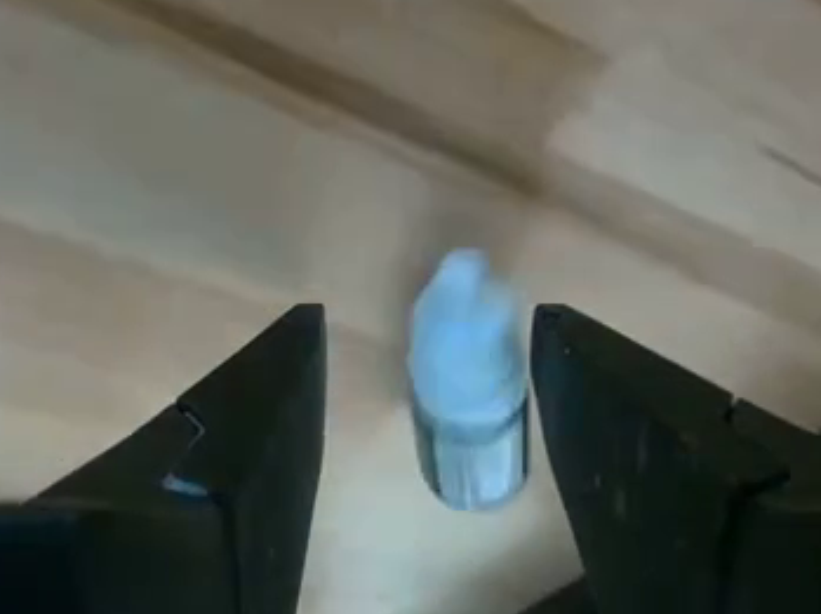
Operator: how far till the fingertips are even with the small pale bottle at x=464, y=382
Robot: 0.005 m
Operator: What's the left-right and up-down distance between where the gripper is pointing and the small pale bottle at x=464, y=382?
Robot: 0.003 m to the right, 0.009 m down
